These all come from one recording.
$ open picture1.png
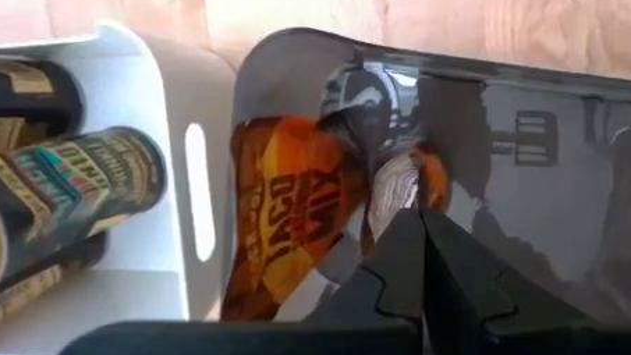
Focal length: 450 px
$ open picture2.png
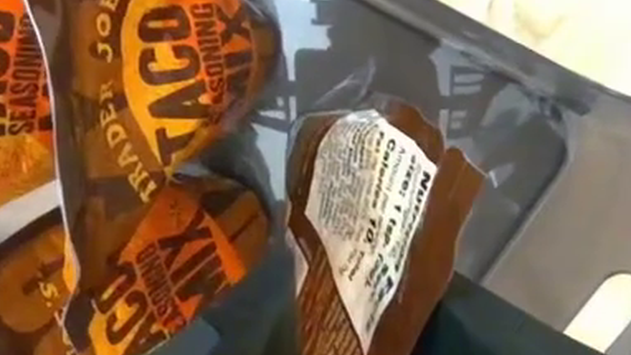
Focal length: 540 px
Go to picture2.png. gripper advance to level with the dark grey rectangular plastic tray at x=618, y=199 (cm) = 8.9
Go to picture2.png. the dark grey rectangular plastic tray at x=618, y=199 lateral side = right
